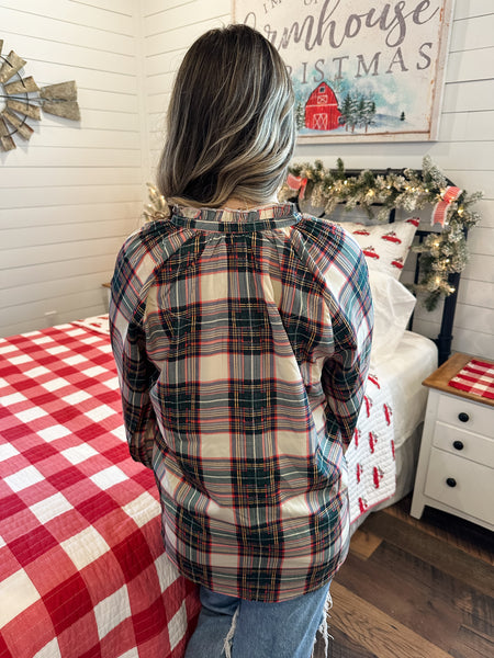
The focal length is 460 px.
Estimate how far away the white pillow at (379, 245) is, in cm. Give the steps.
Endpoints: (339, 225), (418, 225)
Physical size ~ 35.4 cm
Size in pixels = 418 - 339 = 79 px
Distance from the camera = focal length * physical size / size in pixels = 460 * 35.4 / 79 = 206.1 cm
